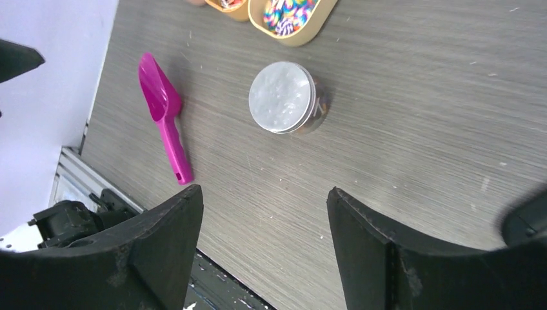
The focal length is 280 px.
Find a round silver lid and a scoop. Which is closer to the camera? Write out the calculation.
Round silver lid: at (280, 93), depth ≈ 32.4 cm
Scoop: at (162, 97), depth ≈ 48.4 cm
Compare the depths: 32.4 < 48.4
Closer to the camera: round silver lid
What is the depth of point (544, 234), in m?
0.241
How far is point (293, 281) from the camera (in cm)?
38.5
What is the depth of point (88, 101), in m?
0.702
